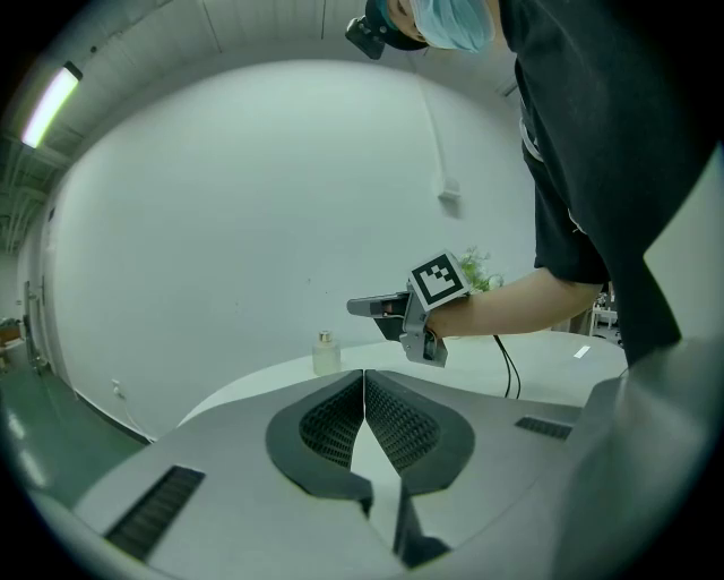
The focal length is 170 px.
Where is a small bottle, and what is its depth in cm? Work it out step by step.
Position in the image: (325, 354)
Edges: (312, 354), (340, 352)
Size in the image = √((340 - 312)² + (354 - 352)²) = 28 px
Real size ≈ 6.6 cm
Depth = focal length · real size / size in the image = 170 · 6.6 / 28 = 40.1 cm
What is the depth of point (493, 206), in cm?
68.4
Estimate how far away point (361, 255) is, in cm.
56.0
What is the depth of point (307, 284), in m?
0.528
